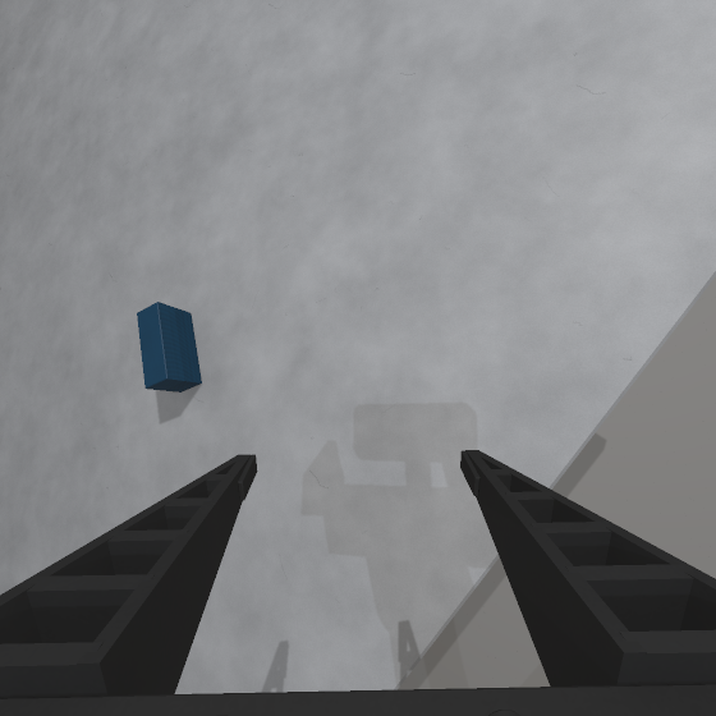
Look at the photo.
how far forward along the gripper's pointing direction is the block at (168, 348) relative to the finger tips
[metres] 0.204 metres
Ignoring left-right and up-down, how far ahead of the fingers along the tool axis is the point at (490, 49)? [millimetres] 229 millimetres
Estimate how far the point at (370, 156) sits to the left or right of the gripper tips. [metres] 0.011 metres to the right
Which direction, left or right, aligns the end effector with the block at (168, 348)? left
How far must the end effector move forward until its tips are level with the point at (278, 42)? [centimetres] 33.9 centimetres
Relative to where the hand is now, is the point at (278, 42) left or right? left
